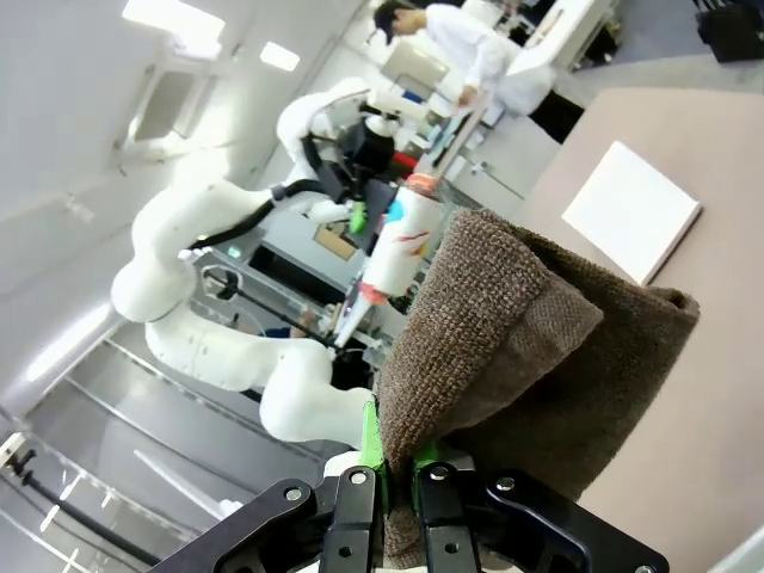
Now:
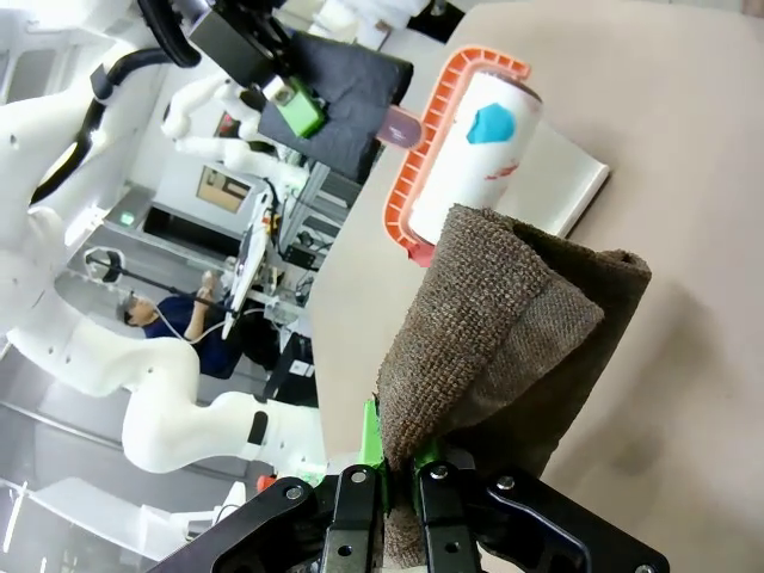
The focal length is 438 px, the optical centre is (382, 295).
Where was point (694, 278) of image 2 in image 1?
[751, 260]
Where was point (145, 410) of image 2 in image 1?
[289, 381]
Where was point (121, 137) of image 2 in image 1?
[241, 173]
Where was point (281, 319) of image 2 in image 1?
[379, 363]
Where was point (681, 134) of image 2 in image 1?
[745, 177]
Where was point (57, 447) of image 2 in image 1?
[130, 444]
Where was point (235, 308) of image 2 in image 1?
[339, 344]
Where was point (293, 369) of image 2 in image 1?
hidden
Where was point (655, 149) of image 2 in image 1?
[730, 188]
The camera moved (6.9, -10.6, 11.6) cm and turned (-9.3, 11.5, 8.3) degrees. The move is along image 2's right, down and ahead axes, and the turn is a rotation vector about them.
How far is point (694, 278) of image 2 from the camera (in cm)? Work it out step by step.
Match in image 1: (751, 260)
Lens distortion: too large to triangulate
Estimated depth ≈ 19.2 cm
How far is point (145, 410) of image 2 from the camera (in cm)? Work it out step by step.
Match in image 1: (289, 381)
Lens distortion: too large to triangulate
Estimated depth ≈ 55.7 cm
